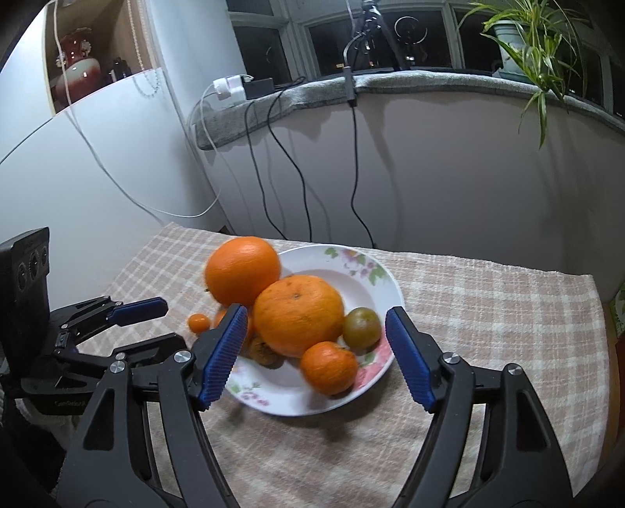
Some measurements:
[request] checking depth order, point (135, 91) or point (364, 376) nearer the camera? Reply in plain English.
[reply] The closer one is point (364, 376).
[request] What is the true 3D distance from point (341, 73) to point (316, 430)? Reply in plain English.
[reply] ~1281 millimetres
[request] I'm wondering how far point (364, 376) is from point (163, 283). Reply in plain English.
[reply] Close to 344 millimetres.
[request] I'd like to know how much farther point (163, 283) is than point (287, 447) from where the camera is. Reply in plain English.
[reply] by 200 millimetres
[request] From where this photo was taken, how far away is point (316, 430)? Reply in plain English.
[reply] It's roughly 148 millimetres from the lens.
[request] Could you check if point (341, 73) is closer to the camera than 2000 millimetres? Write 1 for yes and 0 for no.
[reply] 1
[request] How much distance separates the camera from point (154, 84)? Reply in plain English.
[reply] Point (154, 84) sits about 393 millimetres away.
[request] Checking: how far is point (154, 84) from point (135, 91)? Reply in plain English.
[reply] Roughly 57 millimetres.
